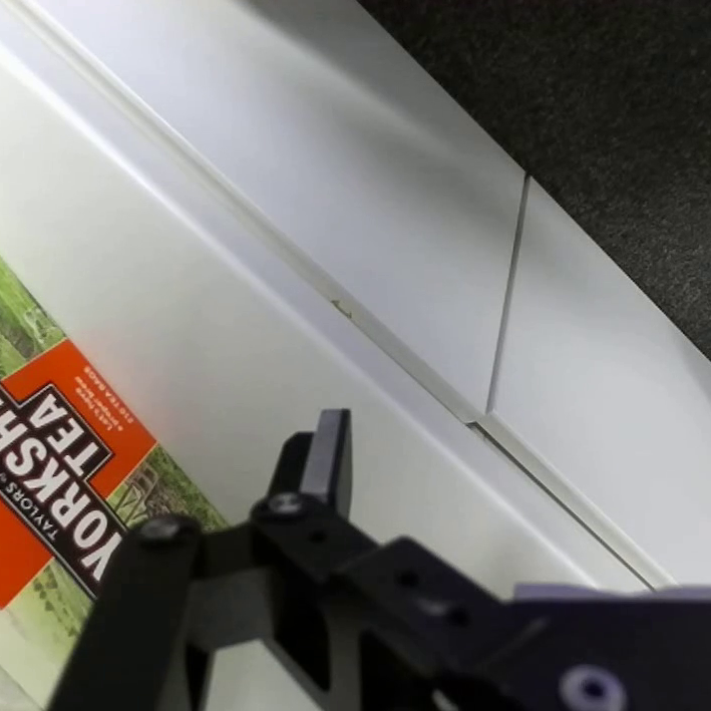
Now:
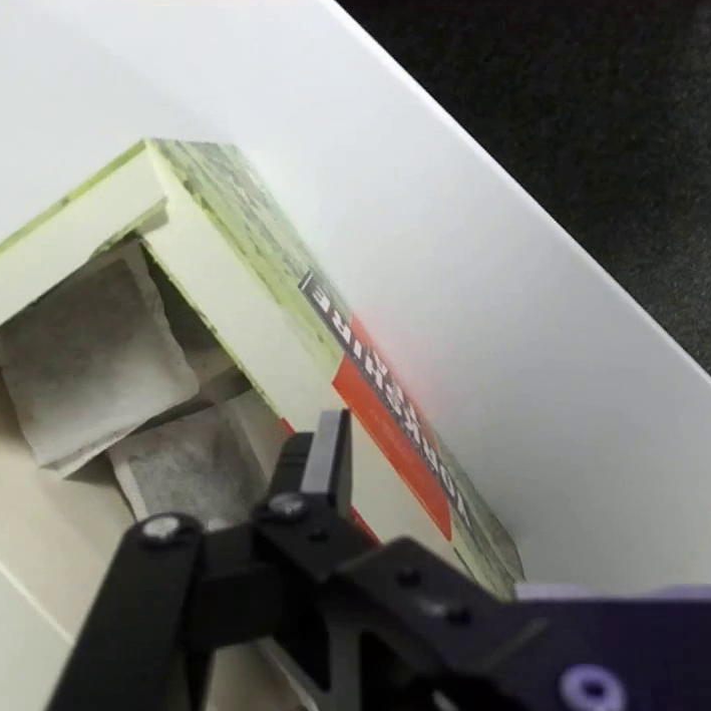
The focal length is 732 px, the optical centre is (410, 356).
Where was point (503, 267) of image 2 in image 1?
[194, 315]
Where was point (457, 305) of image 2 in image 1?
[158, 347]
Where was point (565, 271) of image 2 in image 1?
[254, 322]
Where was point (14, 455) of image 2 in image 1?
out of view
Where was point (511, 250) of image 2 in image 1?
[198, 299]
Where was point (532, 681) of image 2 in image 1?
on the gripper
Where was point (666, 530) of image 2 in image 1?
hidden
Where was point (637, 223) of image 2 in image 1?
[693, 152]
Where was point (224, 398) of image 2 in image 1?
out of view
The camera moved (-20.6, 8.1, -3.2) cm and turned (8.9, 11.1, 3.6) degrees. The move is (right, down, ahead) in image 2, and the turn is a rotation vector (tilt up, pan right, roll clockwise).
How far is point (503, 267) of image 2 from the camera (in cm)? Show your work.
Match in image 1: (194, 315)
Lens distortion: small
Without the rotation = (194, 315) rotated by (-8.9, -11.1, -3.6) degrees = (28, 450)
Disparity in x = 28 - 503 = -475 px
Pixels from centre = 28 - 410 = -382 px
Depth = (focal length × move right - pixels from centre × move ahead) / disparity = (732 × (-20.6) - (-382) × (-3.2)) / (-475) = (-15079.2 - 1222.4) / (-475) = -16301.6 / (-475) = 34.3 cm
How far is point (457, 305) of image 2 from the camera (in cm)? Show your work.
Match in image 1: (158, 347)
Lens distortion: small
Without the rotation = (158, 347) rotated by (-8.9, -11.1, -3.6) degrees = (-15, 489)
Disparity in x = -15 - 457 = -472 px
Pixels from centre = -15 - 410 = -425 px
Depth = (focal length × move right - pixels from centre × move ahead) / disparity = (732 × (-20.6) - (-425) × (-3.2)) / (-472) = (-15079.2 - 1360) / (-472) = -16439.2 / (-472) = 34.8 cm
